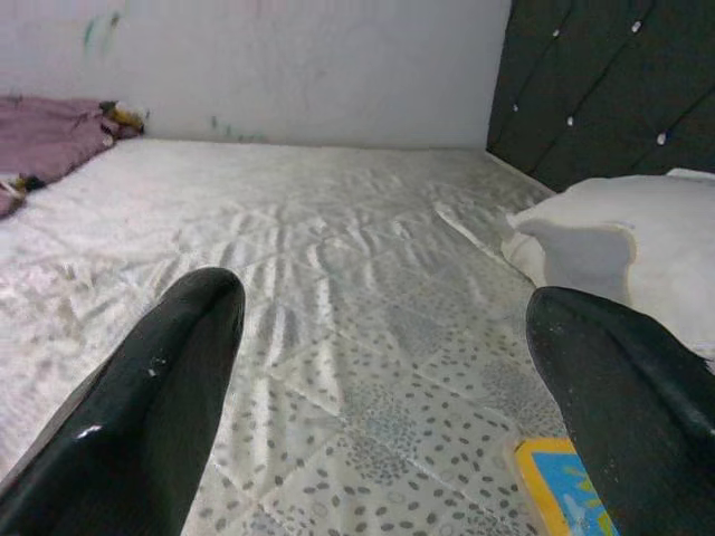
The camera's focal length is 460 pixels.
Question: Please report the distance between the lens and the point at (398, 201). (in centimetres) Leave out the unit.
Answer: 95.3

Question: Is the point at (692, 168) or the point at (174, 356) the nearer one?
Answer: point at (174, 356)

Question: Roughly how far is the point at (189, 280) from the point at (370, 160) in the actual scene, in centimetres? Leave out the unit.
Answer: 121.1

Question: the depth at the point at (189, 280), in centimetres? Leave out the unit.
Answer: 9.1

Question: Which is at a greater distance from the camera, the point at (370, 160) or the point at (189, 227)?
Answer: point at (370, 160)

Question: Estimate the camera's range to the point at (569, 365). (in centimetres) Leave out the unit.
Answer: 8.6

